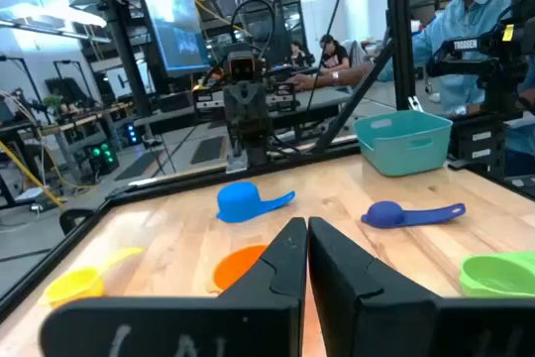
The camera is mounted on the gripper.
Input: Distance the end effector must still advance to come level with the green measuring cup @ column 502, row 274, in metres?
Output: About 0.150 metres along the axis.
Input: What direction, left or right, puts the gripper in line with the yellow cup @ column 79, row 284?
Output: Left, as far as I can tell.
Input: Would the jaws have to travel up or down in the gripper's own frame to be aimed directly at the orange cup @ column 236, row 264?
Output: In the tool frame, the vertical direction toward the orange cup @ column 236, row 264 is down.
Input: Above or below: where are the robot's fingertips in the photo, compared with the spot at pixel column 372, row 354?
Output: In the photo, the robot's fingertips are above the spot at pixel column 372, row 354.
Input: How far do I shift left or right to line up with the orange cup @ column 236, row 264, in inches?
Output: Approximately 2.2 inches to the left.
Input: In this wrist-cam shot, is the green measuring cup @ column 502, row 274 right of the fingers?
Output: yes
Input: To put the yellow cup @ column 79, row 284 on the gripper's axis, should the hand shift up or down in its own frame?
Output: For pointing at the yellow cup @ column 79, row 284, the required vertical shift in the gripper's frame is down.
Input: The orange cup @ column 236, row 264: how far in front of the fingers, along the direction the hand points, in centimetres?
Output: Looks like 20.7 centimetres.
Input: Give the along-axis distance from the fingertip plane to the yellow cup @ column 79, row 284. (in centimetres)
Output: Around 25.2 centimetres to go.
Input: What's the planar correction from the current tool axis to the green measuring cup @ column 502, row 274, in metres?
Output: It's 0.197 metres to the right and 0.125 metres down in the gripper's frame.
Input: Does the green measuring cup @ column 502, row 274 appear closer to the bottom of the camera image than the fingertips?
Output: Yes.
